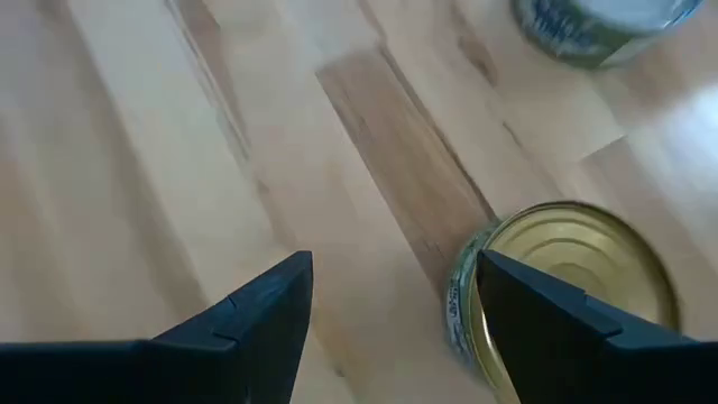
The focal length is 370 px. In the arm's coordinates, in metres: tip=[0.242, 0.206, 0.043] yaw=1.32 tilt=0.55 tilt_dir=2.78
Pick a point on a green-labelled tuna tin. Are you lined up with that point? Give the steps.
Green-labelled tuna tin: pixel (591, 33)
Spot straight below the gripper: (380, 268)
Gap right in the image ≈ 0.099 m
Gap up in the image ≈ 0.111 m
Image right, in the arm's axes = (cos(yaw), sin(yaw)) = (cos(1.32), sin(1.32)) = (0.248, 0.969)
Image up, in the arm's axes = (-sin(yaw), cos(yaw)) = (-0.969, 0.248)
Move = gap right × image right + gap up × image up = 0.099 × (0.248, 0.969) + 0.111 × (-0.969, 0.248) = (-0.083, 0.123) m
Target = tip + move = (0.242, 0.206) + (-0.083, 0.123) = (0.159, 0.329) m
Distance to move = √((-0.083)² + 0.123²) = 0.148 m
Lined up (within 0.02 m)? 0.148 ≥ 0.02, so no
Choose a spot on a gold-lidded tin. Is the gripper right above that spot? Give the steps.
Gold-lidded tin: pixel (564, 237)
Spot straight below the gripper: (380, 268)
Gap right in the image ≈ 0.069 m
Gap up in the image ≈ 0.013 m
Image right, in the arm's axes = (cos(yaw), sin(yaw)) = (cos(1.32), sin(1.32)) = (0.248, 0.969)
Image up, in the arm's axes = (-sin(yaw), cos(yaw)) = (-0.969, 0.248)
Move = gap right × image right + gap up × image up = 0.069 × (0.248, 0.969) + 0.013 × (-0.969, 0.248) = (0.005, 0.070) m
Target = tip + move = (0.242, 0.206) + (0.005, 0.070) = (0.247, 0.276) m
Distance to move = √(0.005² + 0.070²) = 0.070 m
Lined up (within 0.02 m)? 0.070 ≥ 0.02, so no
